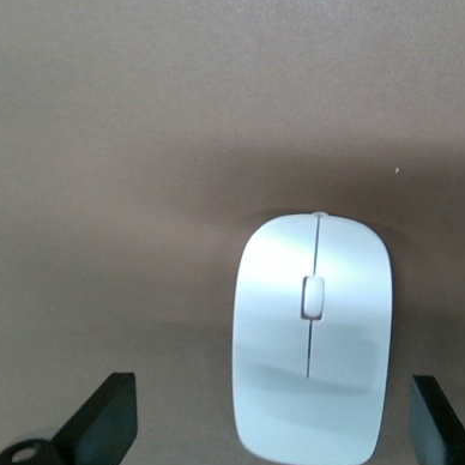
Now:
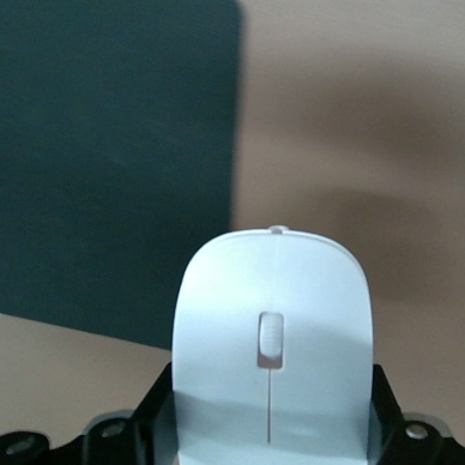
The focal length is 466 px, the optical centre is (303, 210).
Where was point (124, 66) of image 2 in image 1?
out of view
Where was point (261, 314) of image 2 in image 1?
moved
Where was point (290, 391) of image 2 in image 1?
moved
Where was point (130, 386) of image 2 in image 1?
out of view
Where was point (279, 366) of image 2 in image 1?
moved
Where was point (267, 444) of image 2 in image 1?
moved
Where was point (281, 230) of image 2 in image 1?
moved
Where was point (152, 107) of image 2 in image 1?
out of view
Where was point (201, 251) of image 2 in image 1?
moved
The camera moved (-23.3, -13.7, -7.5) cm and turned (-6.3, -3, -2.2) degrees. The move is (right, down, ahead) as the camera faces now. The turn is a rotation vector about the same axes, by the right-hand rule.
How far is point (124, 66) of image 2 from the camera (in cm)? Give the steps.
Same point in image 1: out of view, so can't triangulate
Estimated depth: about 22.8 cm
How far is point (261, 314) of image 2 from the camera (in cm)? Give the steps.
Same point in image 1: it moved, so can't triangulate
Estimated depth: about 13.0 cm
